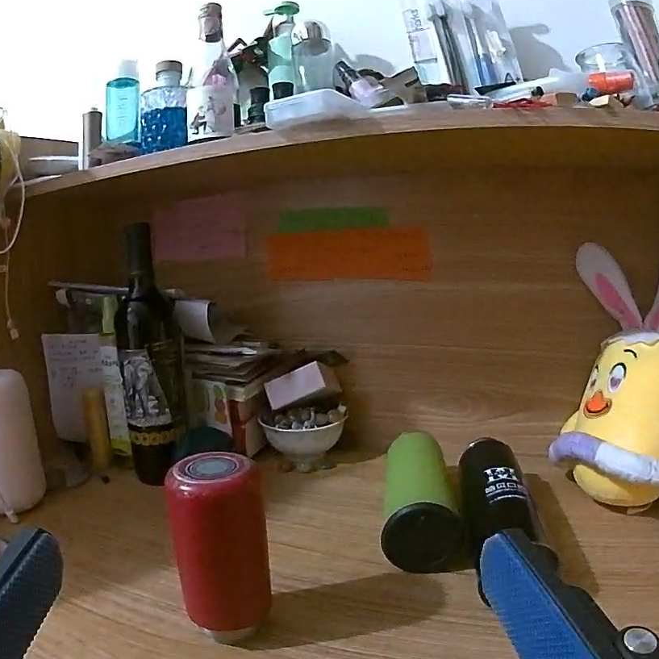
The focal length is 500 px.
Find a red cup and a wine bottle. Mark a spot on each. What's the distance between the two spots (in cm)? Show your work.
Red cup: pixel (214, 490), depth ≈ 27.8 cm
Wine bottle: pixel (147, 327), depth ≈ 52.3 cm
Difference across the image ≈ 16.1 cm
Depth difference = 52.3 - 27.8 = 24.5 cm
Straight-line distance = √(difference across the image² + depth difference²) = √(16.1² + 24.5²) = 29.3 cm
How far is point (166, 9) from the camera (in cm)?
60.6
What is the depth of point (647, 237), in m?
0.428
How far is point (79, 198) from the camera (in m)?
0.585
